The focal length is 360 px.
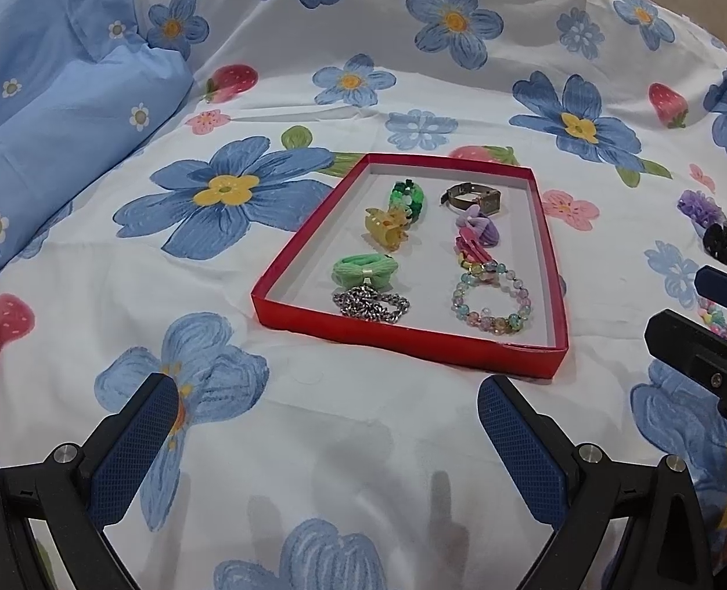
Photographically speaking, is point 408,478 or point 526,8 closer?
point 408,478

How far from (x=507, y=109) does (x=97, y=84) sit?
0.73 m

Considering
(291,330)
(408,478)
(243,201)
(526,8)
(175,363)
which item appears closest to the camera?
(408,478)

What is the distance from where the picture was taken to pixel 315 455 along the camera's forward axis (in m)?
0.14

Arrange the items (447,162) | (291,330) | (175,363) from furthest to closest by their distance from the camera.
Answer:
1. (447,162)
2. (291,330)
3. (175,363)

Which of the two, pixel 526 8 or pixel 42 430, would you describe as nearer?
pixel 42 430

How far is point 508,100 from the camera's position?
0.55m

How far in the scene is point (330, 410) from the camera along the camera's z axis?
0.16 metres

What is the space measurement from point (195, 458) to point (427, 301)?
7.56 inches

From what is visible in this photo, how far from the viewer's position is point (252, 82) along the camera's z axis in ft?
1.90

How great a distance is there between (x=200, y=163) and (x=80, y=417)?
396 mm

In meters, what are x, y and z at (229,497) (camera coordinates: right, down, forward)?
(-0.054, 0.086, 0.126)

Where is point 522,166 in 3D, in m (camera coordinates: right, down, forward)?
(0.216, -0.166, 0.423)

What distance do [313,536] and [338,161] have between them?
42.9cm

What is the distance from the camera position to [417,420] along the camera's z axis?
0.16 m

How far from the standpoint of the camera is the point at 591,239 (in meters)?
0.32

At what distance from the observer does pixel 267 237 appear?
0.33 metres

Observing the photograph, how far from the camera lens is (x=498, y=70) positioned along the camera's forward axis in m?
0.53

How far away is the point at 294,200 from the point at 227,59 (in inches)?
17.77

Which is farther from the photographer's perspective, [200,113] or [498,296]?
[200,113]

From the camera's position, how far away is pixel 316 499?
0.13 metres

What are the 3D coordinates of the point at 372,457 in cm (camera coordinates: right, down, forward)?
(0.5, 7.1, 14.6)

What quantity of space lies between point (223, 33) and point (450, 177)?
1.768 feet
